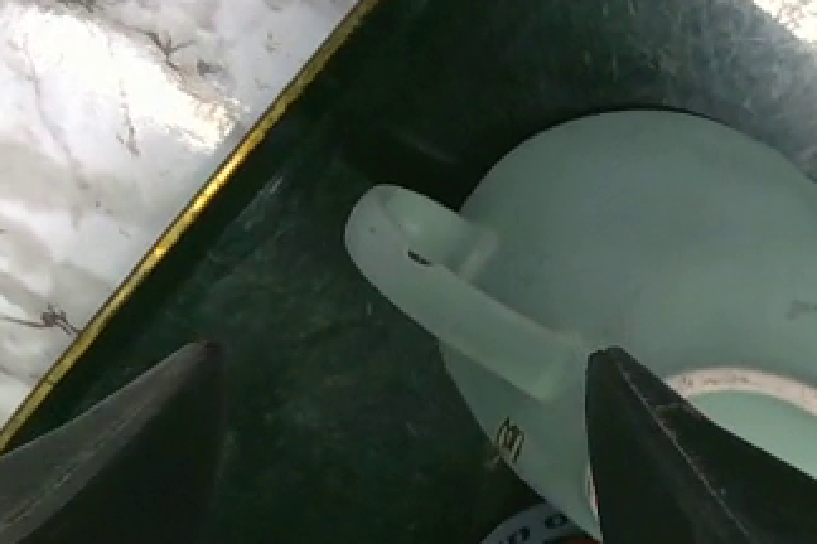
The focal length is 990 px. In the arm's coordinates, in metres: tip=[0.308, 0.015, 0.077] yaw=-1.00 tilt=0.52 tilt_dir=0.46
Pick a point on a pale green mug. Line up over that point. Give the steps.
Pale green mug: at (659, 235)
Where the gripper would land: (401, 315)
Offset right in the image ≈ 0.043 m
Offset up in the image ≈ 0.014 m
Image right, in the arm's axes = (cos(yaw), sin(yaw)) = (cos(-1.00), sin(-1.00)) = (0.540, -0.841)
Image up, in the arm's axes = (-sin(yaw), cos(yaw)) = (0.841, 0.540)
Move = offset right × image right + offset up × image up = 0.043 × (0.540, -0.841) + 0.014 × (0.841, 0.540) = (0.035, -0.029) m
Goal = tip + move = (0.308, 0.015) + (0.035, -0.029) = (0.343, -0.014) m
Distance to move = √(0.035² + (-0.029)²) = 0.045 m
Lined up before the move (within 0.02 m)? 0.045 ≥ 0.02, so no
